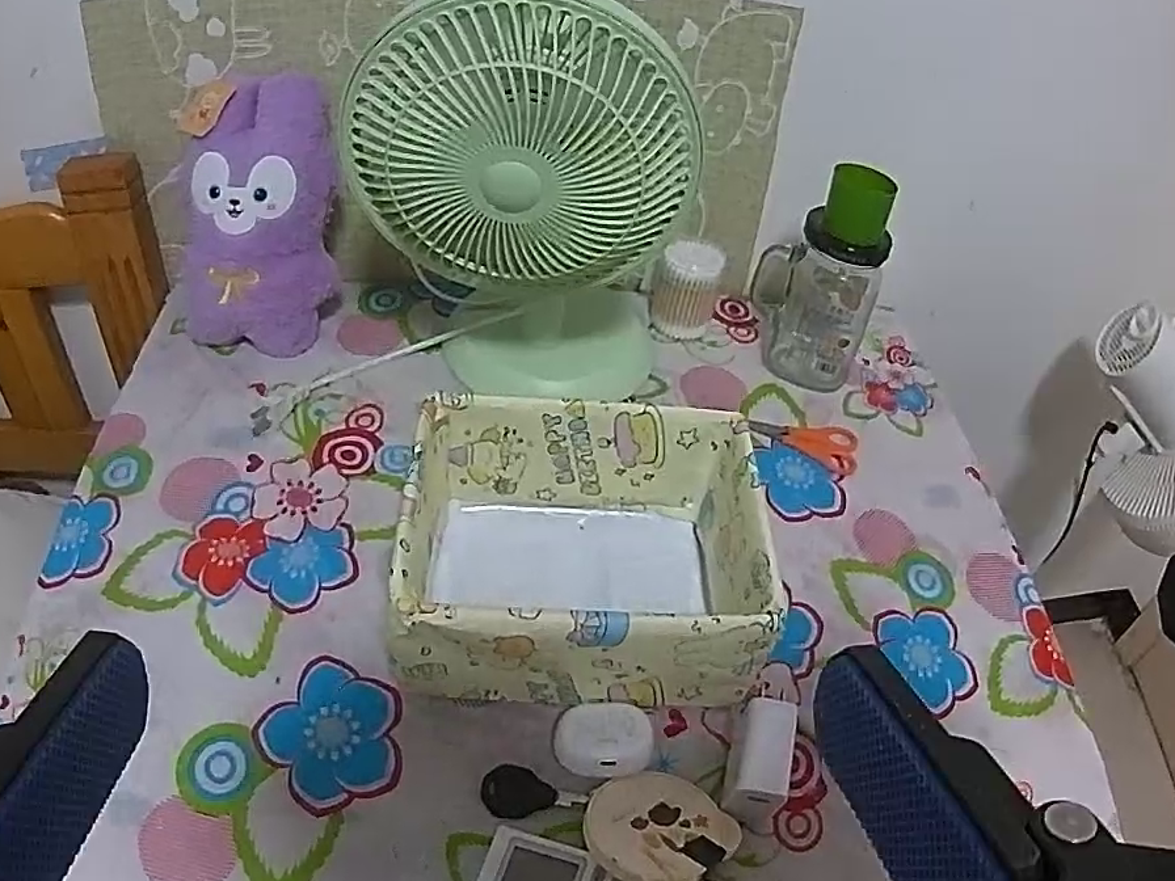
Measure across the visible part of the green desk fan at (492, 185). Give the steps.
Actual size ≈ 21.5 cm
Edges: (345, 176), (691, 198)
Apparent size = √((691 − 345)² + (198 − 176)²) = 347 px
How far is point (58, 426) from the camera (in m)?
0.835
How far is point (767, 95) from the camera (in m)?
0.620
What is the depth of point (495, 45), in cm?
40.1
